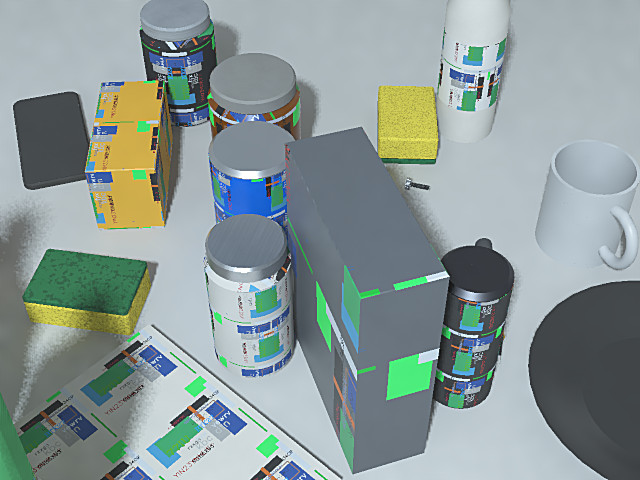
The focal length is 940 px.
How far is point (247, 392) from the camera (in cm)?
73.9
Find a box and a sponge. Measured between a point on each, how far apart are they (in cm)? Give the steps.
Box: pixel (363, 296), depth ~ 54.9 cm
Sponge: pixel (87, 291), depth ~ 77.1 cm
Offset across the image ~ 21.6 cm
Depth offset = 77.1 - 54.9 = 22.2 cm
Total distance = sqrt(offset across the image**2 + depth offset**2) = sqrt(21.6**2 + 22.2**2) = 31.0 cm
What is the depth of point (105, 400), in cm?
72.2
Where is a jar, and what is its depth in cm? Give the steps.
Position in the image: (250, 294)
Edge pixels: (208, 297), (291, 294)
Apparent size = sqrt((291 - 208)**2 + (297 - 294)**2) = 83 px
True size ~ 6.1 cm
Depth = focal length * true size / apparent size = 940 * 6.1 / 83 = 69.1 cm
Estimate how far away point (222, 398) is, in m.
0.724
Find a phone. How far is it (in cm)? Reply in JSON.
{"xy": [51, 140], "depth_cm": 94.5}
